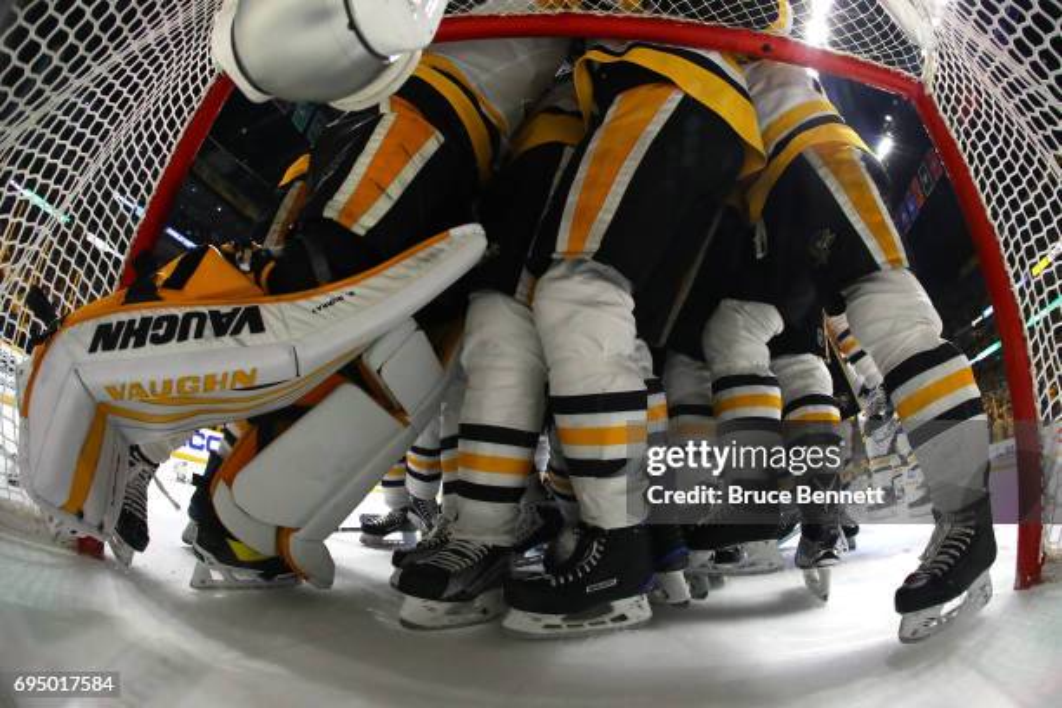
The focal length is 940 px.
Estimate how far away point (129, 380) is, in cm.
150.9
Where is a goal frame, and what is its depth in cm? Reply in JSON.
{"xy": [781, 54], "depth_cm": 182.0}
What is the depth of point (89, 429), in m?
1.529
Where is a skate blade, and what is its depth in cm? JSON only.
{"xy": [580, 622], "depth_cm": 161.7}
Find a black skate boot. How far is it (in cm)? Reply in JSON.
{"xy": [587, 587], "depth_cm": 162.5}
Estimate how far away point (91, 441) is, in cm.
153.4
